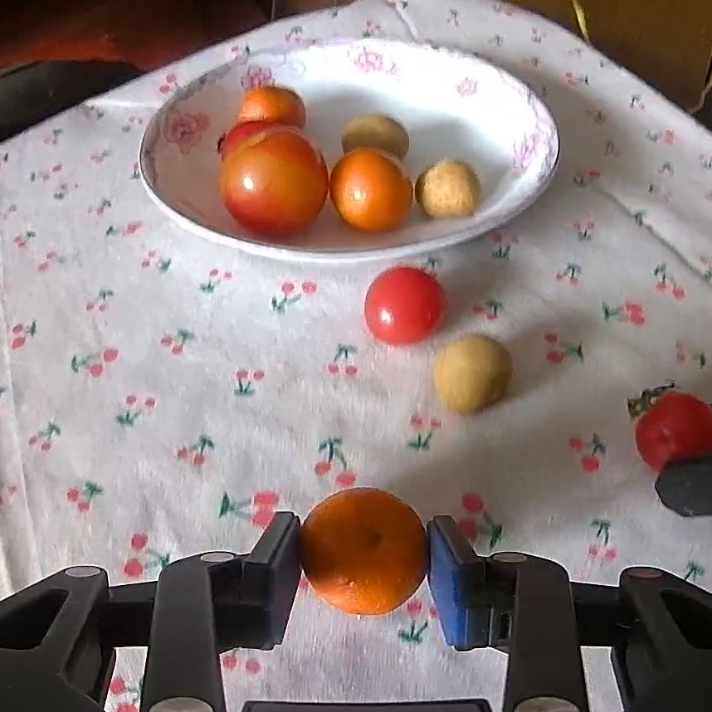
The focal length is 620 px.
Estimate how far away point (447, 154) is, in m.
0.274
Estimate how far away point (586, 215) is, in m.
0.258
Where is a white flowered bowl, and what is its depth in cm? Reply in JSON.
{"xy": [463, 109], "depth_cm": 28.6}
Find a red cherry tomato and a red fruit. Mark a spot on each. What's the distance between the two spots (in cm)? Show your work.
Red cherry tomato: at (403, 300), depth ≈ 20.3 cm
Red fruit: at (275, 180), depth ≈ 21.0 cm
Gap across the image ≈ 6.3 cm
Depth gap = 21.0 - 20.3 = 0.7 cm
Straight-line distance = sqrt(gap across the image^2 + depth gap^2) = sqrt(6.3^2 + 0.7^2) = 6.3 cm
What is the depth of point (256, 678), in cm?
14.9
